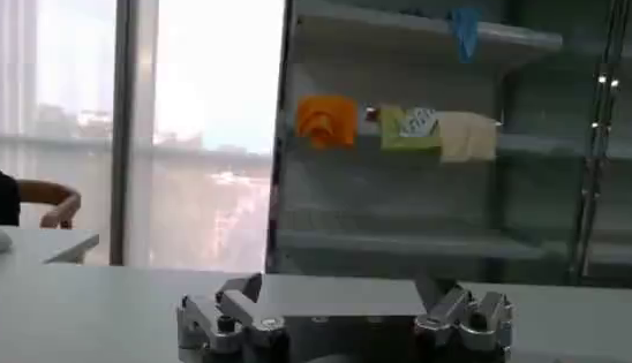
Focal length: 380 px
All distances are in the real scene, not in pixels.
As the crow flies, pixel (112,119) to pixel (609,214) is 2.28 metres.
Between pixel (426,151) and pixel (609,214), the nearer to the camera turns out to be pixel (426,151).
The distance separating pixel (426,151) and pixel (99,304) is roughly 0.98 metres.
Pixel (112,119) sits 1.71 metres from the camera.
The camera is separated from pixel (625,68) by 1.52 metres.
